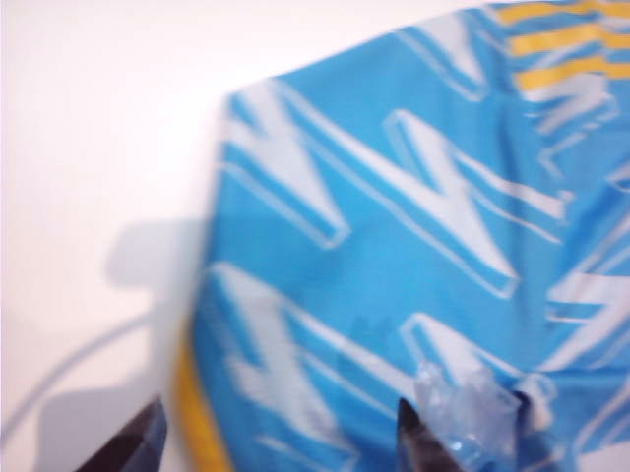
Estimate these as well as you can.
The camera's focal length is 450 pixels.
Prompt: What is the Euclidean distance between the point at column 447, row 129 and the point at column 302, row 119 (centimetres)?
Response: 8 centimeters

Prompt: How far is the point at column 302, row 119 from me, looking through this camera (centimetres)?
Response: 20 centimeters

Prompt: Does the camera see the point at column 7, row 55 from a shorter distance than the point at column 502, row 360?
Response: yep

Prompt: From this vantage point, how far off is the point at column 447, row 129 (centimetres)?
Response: 23 centimeters

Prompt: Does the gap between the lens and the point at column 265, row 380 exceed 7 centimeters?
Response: yep

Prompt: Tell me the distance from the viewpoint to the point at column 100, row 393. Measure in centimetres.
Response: 15 centimeters

